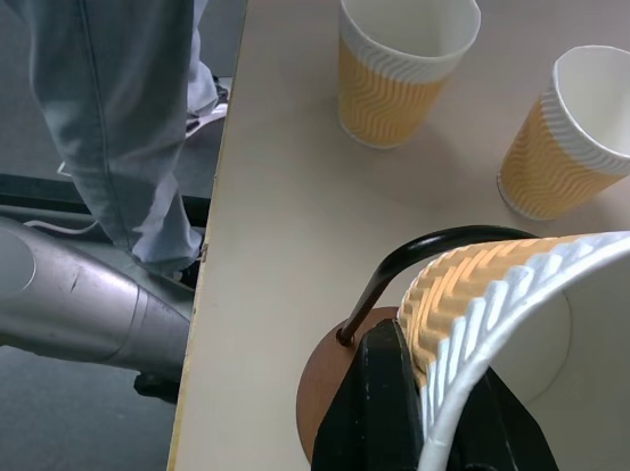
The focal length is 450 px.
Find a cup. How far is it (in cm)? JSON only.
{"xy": [606, 118], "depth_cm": 27.4}
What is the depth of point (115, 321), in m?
0.411
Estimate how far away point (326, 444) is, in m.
0.065
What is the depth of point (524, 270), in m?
0.063
